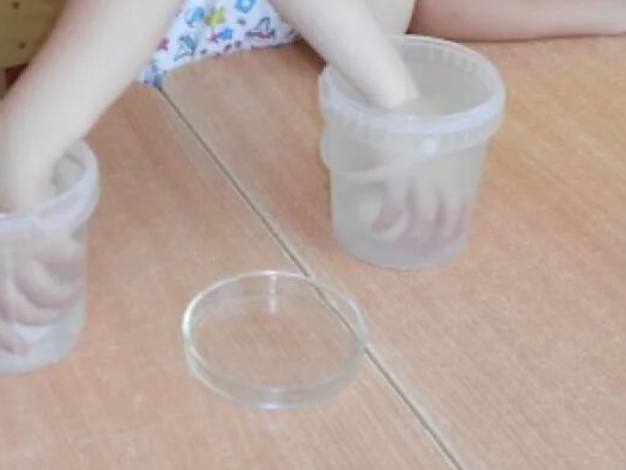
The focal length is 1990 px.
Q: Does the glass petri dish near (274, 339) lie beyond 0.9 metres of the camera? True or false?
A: true
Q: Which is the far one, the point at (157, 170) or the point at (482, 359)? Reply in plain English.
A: I'd go with the point at (157, 170).
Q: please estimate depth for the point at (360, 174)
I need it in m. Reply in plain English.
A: 1.21 metres.
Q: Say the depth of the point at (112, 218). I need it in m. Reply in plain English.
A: Approximately 1.26 metres.
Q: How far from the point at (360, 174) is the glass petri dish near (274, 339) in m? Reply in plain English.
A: The distance is about 0.12 metres.
